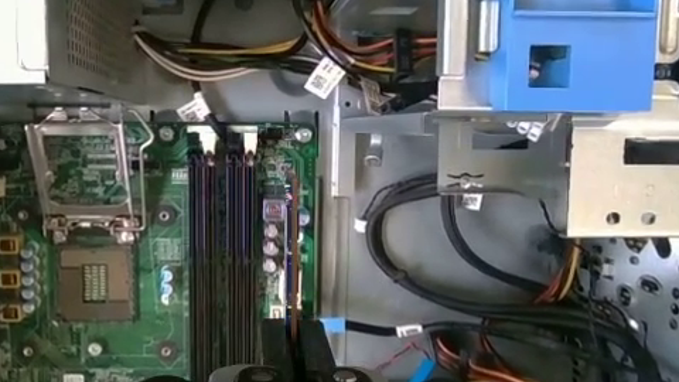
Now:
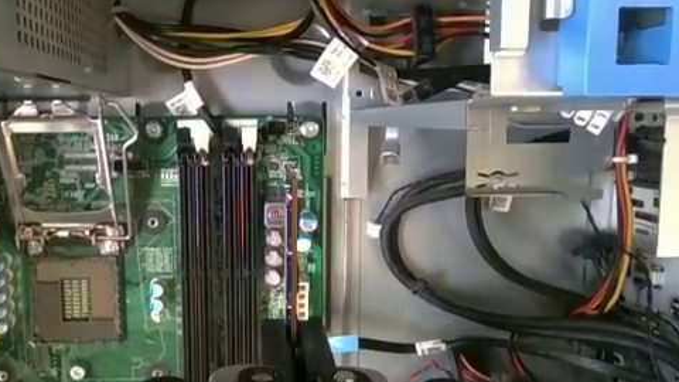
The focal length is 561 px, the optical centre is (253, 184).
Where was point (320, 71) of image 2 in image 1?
[313, 84]
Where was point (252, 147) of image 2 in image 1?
[253, 150]
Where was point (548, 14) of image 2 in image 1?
[481, 48]
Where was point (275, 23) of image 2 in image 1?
[274, 41]
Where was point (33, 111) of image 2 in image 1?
[63, 116]
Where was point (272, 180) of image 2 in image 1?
[270, 179]
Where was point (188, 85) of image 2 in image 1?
[197, 95]
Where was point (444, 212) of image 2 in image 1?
[423, 210]
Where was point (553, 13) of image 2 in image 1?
[484, 47]
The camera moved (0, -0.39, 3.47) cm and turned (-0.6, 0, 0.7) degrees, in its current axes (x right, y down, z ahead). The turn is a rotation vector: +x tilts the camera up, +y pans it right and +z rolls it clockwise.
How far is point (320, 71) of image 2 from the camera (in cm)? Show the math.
In image 1: (313, 84)
Lens distortion: small
Corrected for the turn = (313, 84) rotated by (0.6, 0, -0.7) degrees = (312, 77)
Disparity in x = 312 − 320 = -8 px, too small to triangulate
Estimated depth ≈ 23.7 cm
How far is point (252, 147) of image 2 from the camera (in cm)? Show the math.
In image 1: (253, 150)
Lens distortion: small
Corrected for the turn = (253, 150) rotated by (0.6, 0, -0.7) degrees = (253, 144)
Disparity in y = 144 − 147 = -3 px, too small to triangulate
Estimated depth ≈ 24.8 cm
